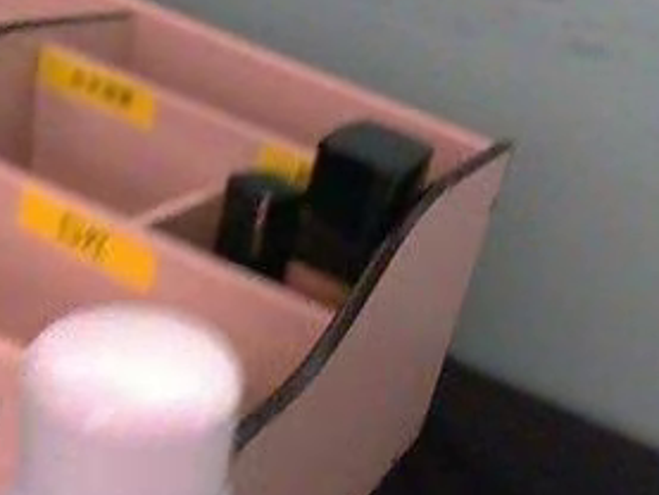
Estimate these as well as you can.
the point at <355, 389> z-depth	29.2 cm
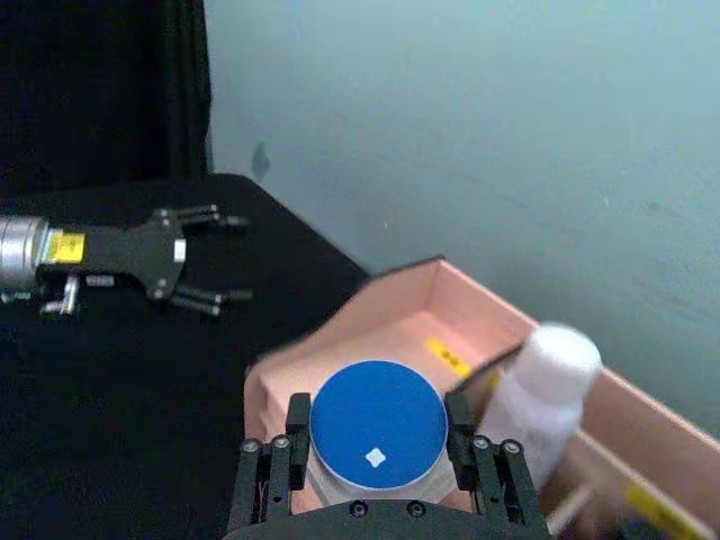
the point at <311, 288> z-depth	56.9 cm
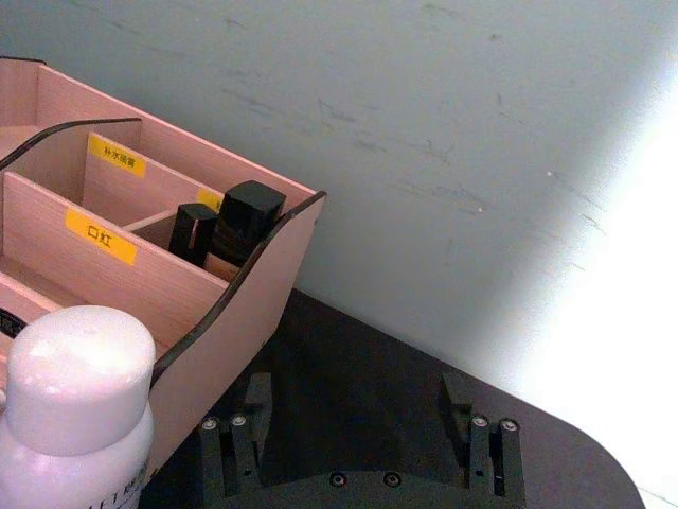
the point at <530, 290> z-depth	39.2 cm
